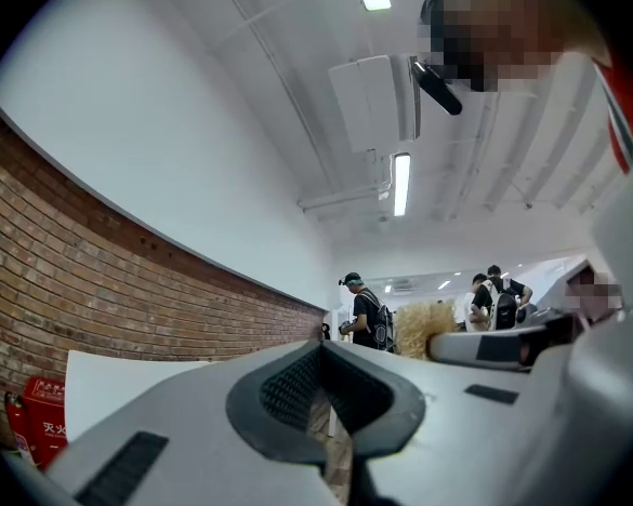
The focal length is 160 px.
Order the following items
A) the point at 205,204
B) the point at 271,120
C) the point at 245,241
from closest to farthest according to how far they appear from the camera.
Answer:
the point at 205,204, the point at 245,241, the point at 271,120

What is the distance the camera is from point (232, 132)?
4.055ft

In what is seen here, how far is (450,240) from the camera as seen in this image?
3.171 metres

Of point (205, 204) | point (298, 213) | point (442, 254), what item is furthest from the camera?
point (442, 254)

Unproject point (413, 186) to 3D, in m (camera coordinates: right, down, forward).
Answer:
(1.794, -1.249, 2.660)

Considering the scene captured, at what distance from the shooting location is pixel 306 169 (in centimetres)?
229.5

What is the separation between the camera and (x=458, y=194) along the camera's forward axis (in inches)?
101.82

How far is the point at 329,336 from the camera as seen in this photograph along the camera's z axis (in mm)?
2956

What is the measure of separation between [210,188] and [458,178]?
12.083 feet

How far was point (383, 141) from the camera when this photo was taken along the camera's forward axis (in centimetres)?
145.8

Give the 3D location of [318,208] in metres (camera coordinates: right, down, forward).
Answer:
(0.034, -0.732, 2.610)

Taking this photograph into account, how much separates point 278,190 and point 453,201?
11.453ft

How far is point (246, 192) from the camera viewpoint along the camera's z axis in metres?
1.422

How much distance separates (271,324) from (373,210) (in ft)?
8.442

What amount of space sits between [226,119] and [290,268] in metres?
1.764

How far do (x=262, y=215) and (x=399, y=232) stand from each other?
3259 mm

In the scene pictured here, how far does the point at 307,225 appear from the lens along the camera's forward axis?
9.016 ft

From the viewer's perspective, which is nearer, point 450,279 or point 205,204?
point 205,204

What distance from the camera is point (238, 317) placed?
4.369 ft

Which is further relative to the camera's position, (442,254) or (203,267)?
(442,254)

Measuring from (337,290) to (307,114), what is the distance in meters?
3.244

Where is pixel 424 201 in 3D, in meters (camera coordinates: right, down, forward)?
(2.234, -1.086, 2.960)

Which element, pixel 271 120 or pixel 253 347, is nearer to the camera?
pixel 253 347
